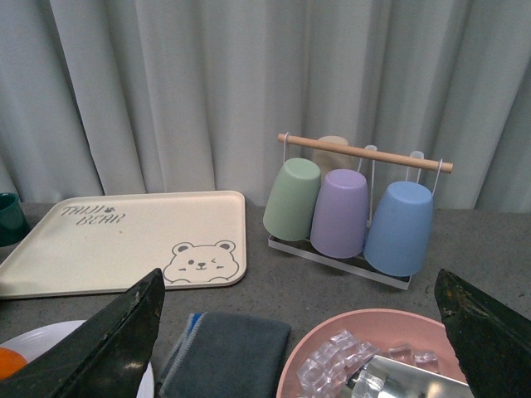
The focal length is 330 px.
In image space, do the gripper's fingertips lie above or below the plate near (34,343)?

The gripper's fingertips appear above the plate near (34,343) in the 2D image.

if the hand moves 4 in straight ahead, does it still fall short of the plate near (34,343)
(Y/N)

Y

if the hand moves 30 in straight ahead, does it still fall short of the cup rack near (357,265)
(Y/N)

N

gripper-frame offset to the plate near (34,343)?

In the tool frame, the offset from the fingertips to the plate near (34,343) is 274 mm left, 258 mm down and 167 mm forward.

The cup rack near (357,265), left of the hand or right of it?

right

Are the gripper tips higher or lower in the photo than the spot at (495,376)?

The gripper tips are higher in the photo.

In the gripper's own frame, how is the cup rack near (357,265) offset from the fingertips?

Move 128 mm right, 261 mm down and 308 mm forward.

